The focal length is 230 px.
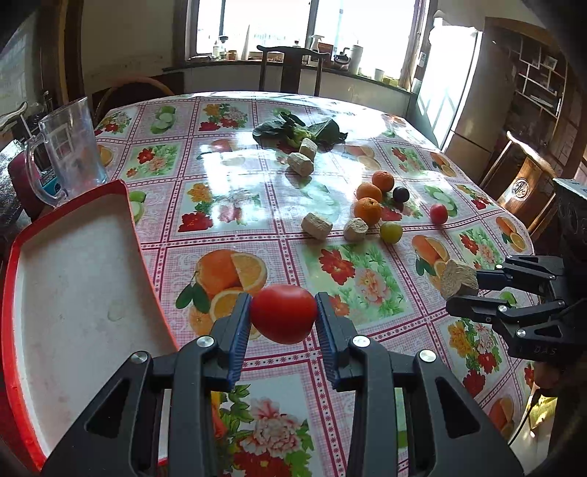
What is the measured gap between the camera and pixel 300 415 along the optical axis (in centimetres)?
12.4

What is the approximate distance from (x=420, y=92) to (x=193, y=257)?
6.567 ft

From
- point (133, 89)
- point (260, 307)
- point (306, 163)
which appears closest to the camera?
point (260, 307)

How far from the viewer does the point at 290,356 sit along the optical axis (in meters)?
0.156

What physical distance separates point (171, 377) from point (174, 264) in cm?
15.2

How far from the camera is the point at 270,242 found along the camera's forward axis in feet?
0.754

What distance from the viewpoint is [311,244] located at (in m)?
0.236

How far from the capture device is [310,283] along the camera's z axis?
7.98 inches

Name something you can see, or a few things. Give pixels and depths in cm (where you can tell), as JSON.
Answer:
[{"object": "red-rimmed white tray", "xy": [77, 279]}, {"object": "clear glass jug", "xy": [73, 147]}, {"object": "red tomato", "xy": [283, 317], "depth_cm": 10.2}, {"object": "floral tablecloth", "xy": [352, 272], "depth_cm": 21.6}, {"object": "chunk", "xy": [459, 278], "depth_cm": 13.1}]

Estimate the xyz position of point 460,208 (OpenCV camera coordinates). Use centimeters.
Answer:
(32.8, -5.8, 31.6)

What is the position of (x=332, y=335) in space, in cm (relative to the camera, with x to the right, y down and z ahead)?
(2.1, 3.9, 8.4)

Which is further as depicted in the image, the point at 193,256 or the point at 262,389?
the point at 193,256

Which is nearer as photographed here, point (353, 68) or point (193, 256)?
point (193, 256)

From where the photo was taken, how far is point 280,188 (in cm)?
29.4

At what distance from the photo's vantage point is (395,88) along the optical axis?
1316 millimetres

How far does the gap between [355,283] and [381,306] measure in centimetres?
3.4

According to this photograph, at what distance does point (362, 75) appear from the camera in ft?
4.275

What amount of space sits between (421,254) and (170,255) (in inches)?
11.31
